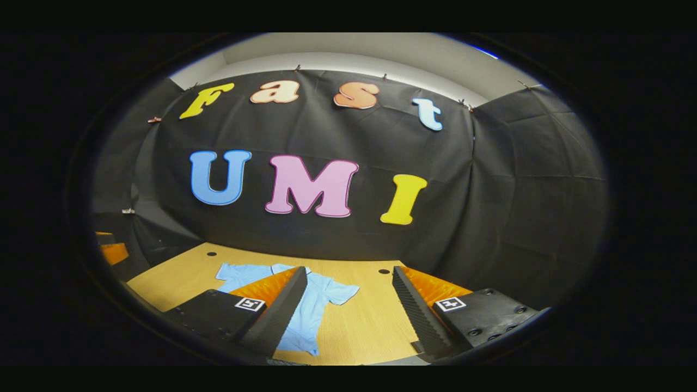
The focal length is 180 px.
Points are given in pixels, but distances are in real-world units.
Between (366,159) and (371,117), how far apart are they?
0.23m

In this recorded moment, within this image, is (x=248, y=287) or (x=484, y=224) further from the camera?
(x=484, y=224)

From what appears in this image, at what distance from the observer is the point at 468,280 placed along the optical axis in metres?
0.76

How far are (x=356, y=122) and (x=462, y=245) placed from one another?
37.51 inches

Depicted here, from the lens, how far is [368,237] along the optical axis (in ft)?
2.76

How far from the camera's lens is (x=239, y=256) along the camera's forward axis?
2.393 feet

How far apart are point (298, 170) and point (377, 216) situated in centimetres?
44.4

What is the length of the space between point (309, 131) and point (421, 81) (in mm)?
1032

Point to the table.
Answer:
[370, 321]

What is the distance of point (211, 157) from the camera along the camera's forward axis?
0.61m

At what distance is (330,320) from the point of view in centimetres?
42.1

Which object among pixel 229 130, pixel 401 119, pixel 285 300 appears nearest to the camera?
pixel 285 300

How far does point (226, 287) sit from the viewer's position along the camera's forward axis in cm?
45.3

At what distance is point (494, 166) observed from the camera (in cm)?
73.3

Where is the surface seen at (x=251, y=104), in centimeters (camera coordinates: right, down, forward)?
(-50.1, -55.6, 65.5)

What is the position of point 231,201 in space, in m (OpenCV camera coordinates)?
(-0.556, 0.008, 0.683)

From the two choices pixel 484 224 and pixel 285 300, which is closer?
pixel 285 300

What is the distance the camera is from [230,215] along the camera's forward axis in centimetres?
69.8

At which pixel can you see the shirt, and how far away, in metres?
(316, 305), 0.490 metres
